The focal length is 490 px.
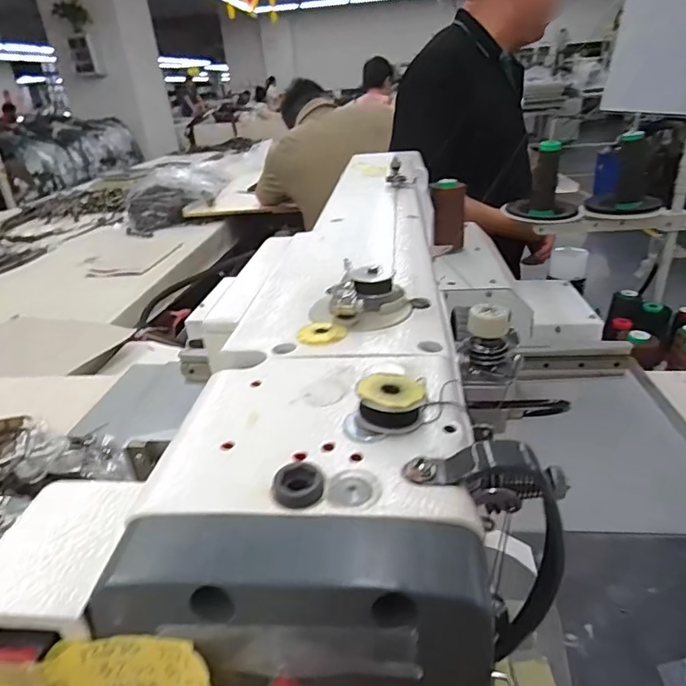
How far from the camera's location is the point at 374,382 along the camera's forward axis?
18.0cm

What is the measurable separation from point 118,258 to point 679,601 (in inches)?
62.50

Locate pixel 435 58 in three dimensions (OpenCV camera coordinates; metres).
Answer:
(0.191, -0.589, 1.019)

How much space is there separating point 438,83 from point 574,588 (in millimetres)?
965

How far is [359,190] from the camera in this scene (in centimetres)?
56.5

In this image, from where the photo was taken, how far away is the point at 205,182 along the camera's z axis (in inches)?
74.77

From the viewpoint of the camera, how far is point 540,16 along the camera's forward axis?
1010 mm

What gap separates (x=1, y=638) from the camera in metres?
0.14

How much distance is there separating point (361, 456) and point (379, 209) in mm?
418

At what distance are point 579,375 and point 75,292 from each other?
1291mm

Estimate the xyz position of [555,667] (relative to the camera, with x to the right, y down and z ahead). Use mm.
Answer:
(147, 223, 338)

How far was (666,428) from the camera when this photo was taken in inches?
21.15

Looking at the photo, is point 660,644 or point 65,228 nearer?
point 660,644

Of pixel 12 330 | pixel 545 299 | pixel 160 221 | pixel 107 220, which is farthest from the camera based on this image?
pixel 107 220

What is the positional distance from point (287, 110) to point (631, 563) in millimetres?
1635

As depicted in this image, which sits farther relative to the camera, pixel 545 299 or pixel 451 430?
pixel 545 299

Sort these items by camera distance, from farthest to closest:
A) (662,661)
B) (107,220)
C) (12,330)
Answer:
1. (107,220)
2. (12,330)
3. (662,661)

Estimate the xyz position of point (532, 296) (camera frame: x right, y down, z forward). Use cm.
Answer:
(29.7, -7.3, 77.2)

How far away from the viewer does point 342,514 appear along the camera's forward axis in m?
0.14

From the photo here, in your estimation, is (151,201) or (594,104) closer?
(594,104)

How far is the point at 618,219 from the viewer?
791 millimetres

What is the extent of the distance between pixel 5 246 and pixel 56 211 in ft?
1.69

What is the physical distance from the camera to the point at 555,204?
31.06 inches
